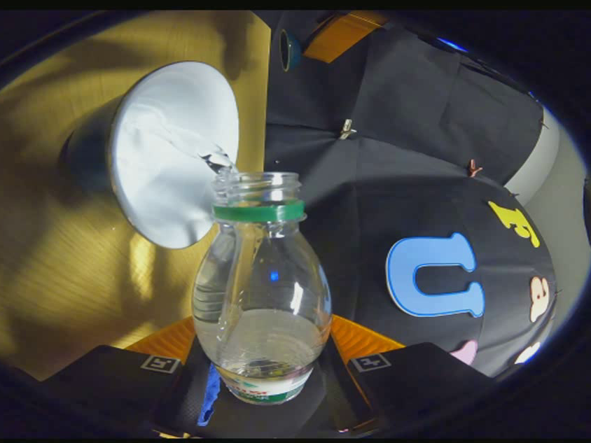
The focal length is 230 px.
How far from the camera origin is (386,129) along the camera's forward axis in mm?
640

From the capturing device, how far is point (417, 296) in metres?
0.470

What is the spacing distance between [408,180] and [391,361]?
638 millimetres

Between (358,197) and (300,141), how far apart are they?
0.276m

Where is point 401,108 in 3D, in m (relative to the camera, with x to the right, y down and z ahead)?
(0.401, -0.458, 0.643)

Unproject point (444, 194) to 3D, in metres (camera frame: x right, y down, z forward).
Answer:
(0.459, -0.095, 0.565)

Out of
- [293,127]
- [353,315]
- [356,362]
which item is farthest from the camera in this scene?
[293,127]

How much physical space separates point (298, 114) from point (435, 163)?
19.38 inches

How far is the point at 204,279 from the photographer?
0.278 feet

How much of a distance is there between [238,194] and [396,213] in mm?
582

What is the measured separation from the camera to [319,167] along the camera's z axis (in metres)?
0.649

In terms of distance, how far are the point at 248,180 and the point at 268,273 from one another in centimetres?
4.0

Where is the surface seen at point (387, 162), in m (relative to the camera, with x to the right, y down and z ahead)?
(0.286, -0.205, 0.619)

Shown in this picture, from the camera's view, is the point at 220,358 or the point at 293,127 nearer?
the point at 220,358

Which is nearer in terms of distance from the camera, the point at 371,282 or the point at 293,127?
the point at 371,282

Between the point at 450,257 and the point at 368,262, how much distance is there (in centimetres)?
24.4

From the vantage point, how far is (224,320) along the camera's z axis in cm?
7.9

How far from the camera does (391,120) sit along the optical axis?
64.4cm

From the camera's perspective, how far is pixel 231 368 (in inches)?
3.11

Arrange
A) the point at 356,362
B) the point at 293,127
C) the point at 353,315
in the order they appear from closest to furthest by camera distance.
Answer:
1. the point at 356,362
2. the point at 353,315
3. the point at 293,127

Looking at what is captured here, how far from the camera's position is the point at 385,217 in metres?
0.579

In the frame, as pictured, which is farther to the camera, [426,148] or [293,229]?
[426,148]

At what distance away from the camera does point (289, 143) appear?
0.687m
